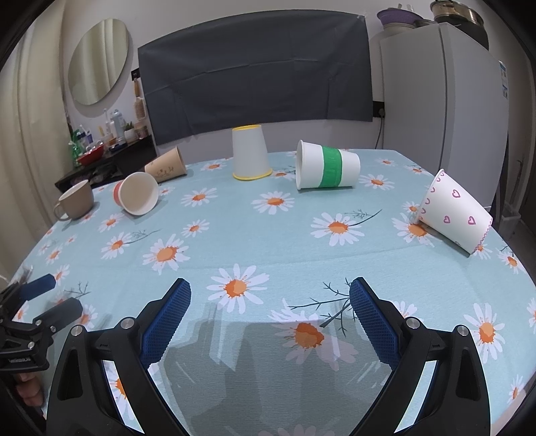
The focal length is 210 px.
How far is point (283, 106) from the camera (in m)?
0.85
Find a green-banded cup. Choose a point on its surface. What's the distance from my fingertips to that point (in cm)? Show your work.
Where the fingertips would meet: pixel (268, 280), depth ≈ 12.9 cm
Green-banded cup: pixel (327, 165), depth ≈ 27.2 cm
Ahead = object depth - fingertip depth = 27.2 - 12.9 = 14.3 cm
Right of the fingertips ≈ 8.3 cm
Down from the fingertips ≈ -11.8 cm
Straight-line distance = √(ahead² + right² + down²) = √(14.3² + 8.3² + (-11.8)²) = 20.3 cm
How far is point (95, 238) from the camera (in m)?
0.27
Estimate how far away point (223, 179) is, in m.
0.38
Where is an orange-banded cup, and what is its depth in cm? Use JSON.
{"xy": [136, 197], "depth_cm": 29.9}
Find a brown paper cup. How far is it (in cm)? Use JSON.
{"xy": [166, 165], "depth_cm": 39.6}
